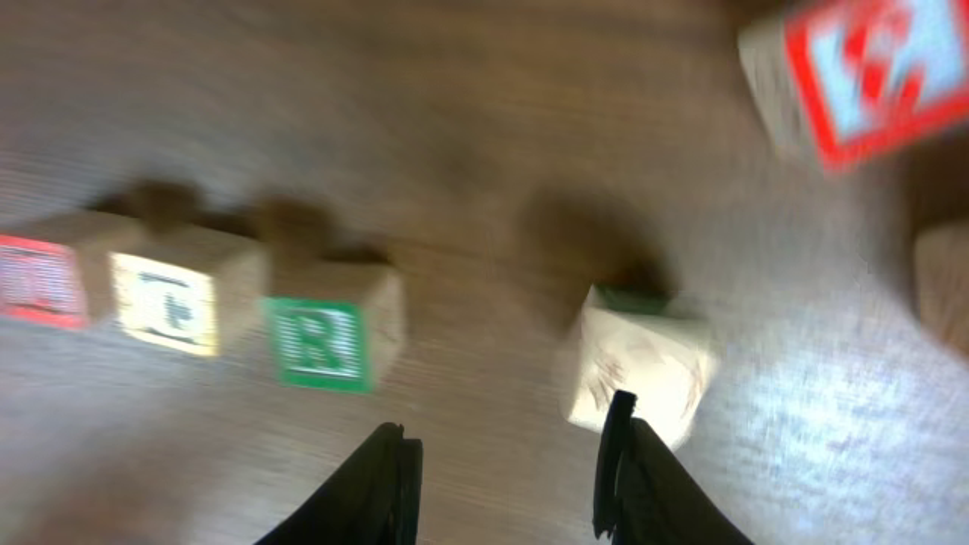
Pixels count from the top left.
> If this photo were rotated a quarter turn anticlockwise, which part would the cube located at 335,305 end up in, bottom or top?
[1] top [2] bottom
2
> Taking x as the pixel column, increasing rightward, which object would argmax over x return: the block located at 55,249 or the cube located at 335,305?
[1] the cube [2] the block
1
> If the block located at 55,249 must end up exactly halfway across the photo, which way does it travel, right or left?
[1] left [2] right
2
